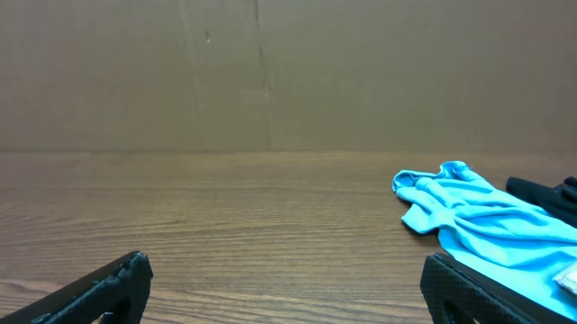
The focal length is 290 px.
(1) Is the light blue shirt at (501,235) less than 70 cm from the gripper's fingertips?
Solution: yes
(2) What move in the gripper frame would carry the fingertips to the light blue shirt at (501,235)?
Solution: 24.3 cm right, then 14.2 cm down, then 19.4 cm forward
